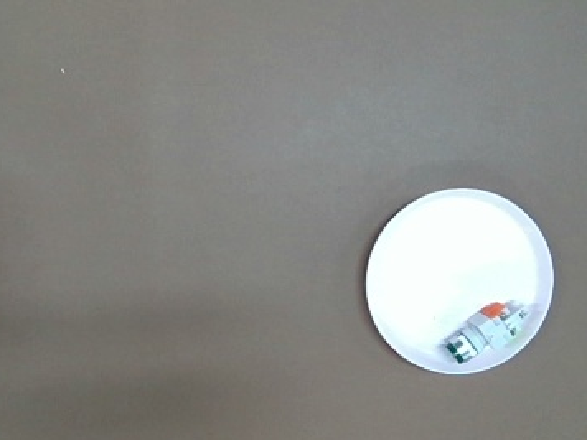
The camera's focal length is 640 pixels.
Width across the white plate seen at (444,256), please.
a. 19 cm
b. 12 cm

a. 19 cm

